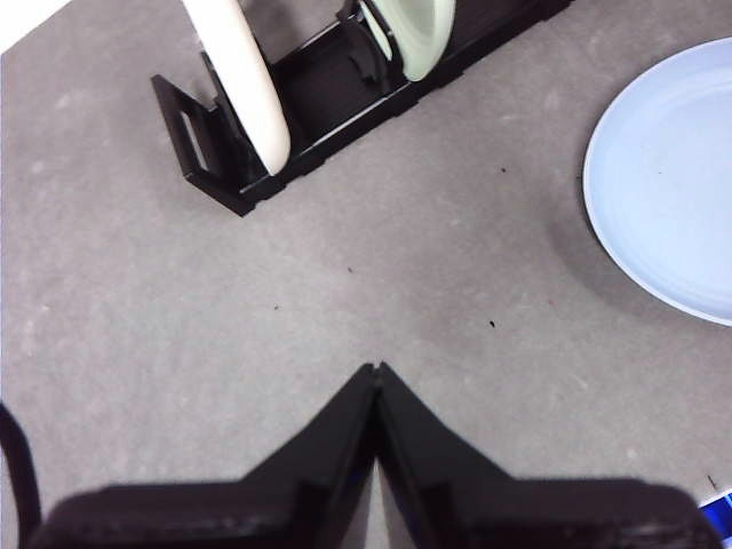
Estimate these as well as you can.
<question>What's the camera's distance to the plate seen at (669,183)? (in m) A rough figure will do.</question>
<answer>0.36</answer>
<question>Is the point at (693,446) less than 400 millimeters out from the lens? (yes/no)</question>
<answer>yes</answer>
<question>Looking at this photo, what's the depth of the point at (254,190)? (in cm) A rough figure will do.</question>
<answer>47</answer>
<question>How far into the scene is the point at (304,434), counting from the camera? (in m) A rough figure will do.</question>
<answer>0.09</answer>
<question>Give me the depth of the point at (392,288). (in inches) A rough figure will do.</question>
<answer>16</answer>
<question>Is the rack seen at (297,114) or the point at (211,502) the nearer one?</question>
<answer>point at (211,502)</answer>
